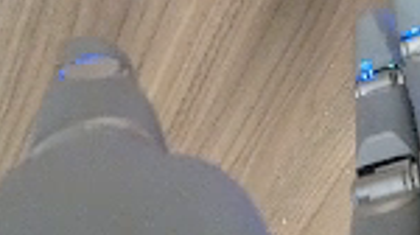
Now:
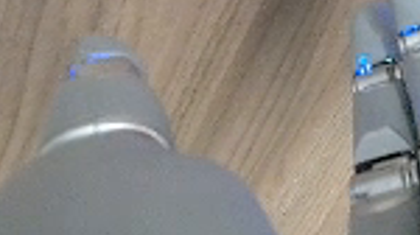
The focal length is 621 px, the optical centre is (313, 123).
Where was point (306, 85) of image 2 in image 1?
[339, 18]
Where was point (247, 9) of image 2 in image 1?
out of view
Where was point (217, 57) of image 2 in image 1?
out of view
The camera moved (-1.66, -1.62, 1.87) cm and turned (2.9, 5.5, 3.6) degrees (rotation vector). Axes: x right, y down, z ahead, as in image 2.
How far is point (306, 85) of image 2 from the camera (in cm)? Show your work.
Same point in image 1: (339, 18)
Lens distortion: small, but non-square pixels can throw off triangulation
Depth by eye ≈ 30.2 cm
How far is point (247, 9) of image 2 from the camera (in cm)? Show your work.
Same point in image 1: out of view, so can't triangulate
Depth by eye ≈ 26.8 cm
